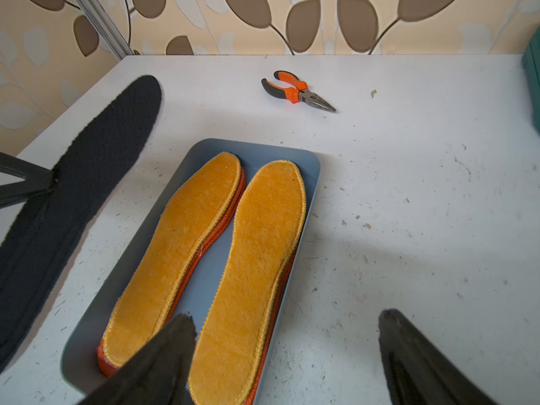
If you traced a finger across the picture starting from its right side, would it hit the orange-yellow insole located at (269, 217) after the black insole located at (36, 248)? Answer in JSON.
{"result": "no"}
A tray lid slides in from the camera's right side. Which is hidden first: the black insole located at (36, 248) or the orange-yellow insole located at (269, 217)? Answer in JSON.
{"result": "the orange-yellow insole"}
If the camera may only move in a straight line, which of the orange-yellow insole located at (269, 217) or the black insole located at (36, 248) is the longer trip to bump? Answer in JSON.
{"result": "the orange-yellow insole"}
